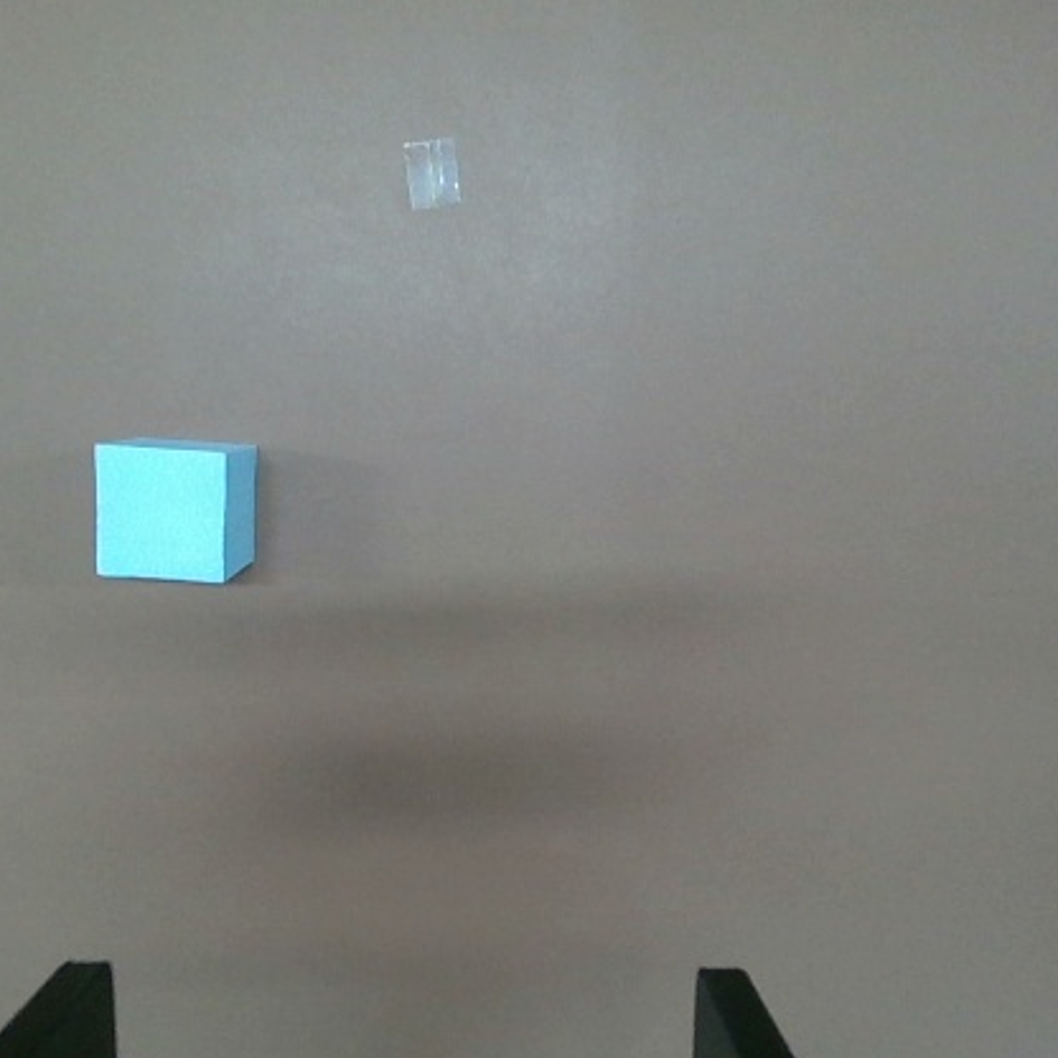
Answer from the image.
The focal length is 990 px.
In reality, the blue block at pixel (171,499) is 7 centimeters wide.
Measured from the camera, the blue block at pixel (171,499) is 45 centimeters away.
